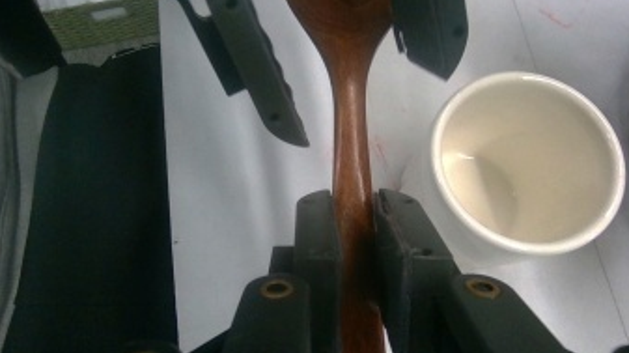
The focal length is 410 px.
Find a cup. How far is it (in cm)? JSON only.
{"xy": [512, 178], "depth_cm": 18.7}
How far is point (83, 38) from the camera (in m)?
0.90
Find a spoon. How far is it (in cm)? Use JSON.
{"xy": [340, 6], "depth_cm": 10.3}
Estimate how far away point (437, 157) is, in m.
0.13
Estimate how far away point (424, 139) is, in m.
0.21
